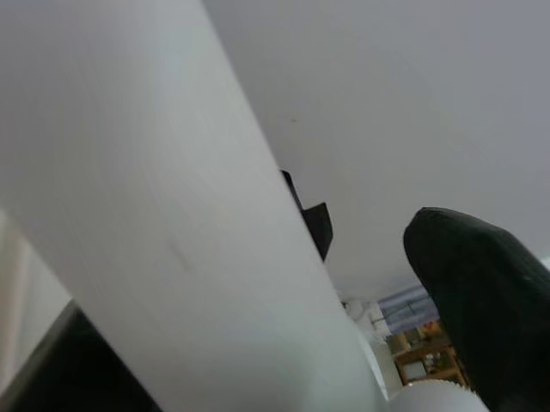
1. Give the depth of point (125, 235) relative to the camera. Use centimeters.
5 cm
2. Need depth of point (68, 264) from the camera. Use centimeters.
5 cm
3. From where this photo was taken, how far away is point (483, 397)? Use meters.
0.07 m
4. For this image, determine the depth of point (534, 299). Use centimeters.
6 cm
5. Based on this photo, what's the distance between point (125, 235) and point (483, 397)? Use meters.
0.07 m
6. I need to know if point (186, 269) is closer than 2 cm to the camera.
Nope
